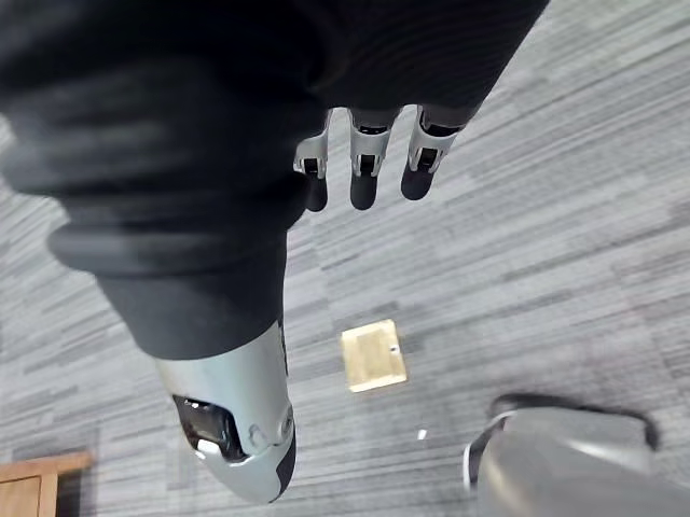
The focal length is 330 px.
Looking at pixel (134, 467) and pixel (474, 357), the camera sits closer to pixel (474, 357).
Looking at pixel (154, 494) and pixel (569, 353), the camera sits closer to pixel (569, 353).
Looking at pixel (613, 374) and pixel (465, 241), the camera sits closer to pixel (613, 374).
